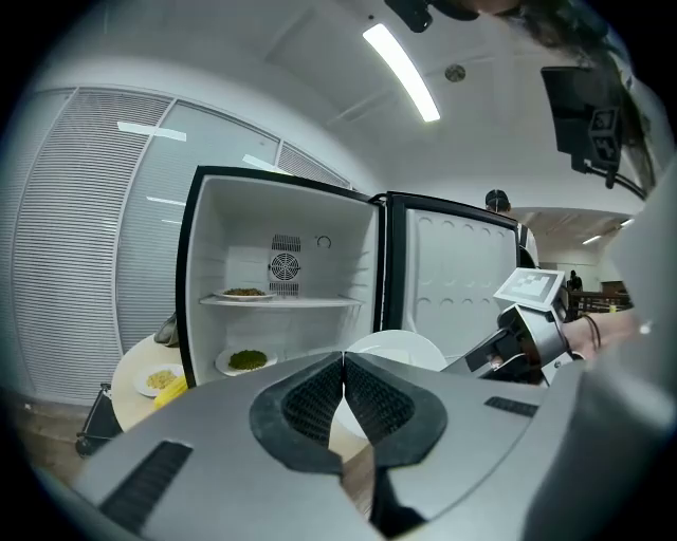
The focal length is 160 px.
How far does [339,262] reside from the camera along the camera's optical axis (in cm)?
53.6

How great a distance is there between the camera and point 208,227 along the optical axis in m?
0.274

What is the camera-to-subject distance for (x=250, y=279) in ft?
1.445

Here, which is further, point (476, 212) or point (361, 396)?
point (476, 212)

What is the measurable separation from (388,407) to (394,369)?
21mm

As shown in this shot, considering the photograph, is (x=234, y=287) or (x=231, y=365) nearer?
(x=231, y=365)

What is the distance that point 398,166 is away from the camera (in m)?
2.767

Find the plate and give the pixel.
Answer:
(408,347)

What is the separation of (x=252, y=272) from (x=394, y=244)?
0.398 m

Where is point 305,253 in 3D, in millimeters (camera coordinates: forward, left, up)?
(506, 112, 59)

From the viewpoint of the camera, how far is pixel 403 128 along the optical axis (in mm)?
2153

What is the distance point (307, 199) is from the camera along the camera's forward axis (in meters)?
0.329

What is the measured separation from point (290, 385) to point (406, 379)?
56 mm

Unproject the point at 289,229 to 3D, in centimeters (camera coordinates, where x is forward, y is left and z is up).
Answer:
(48.4, 16.0, 13.2)

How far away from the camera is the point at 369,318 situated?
35.8 centimetres

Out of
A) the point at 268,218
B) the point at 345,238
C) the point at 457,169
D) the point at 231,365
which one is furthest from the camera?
the point at 457,169

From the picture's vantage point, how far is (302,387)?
66 mm

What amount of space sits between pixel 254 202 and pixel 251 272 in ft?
0.693
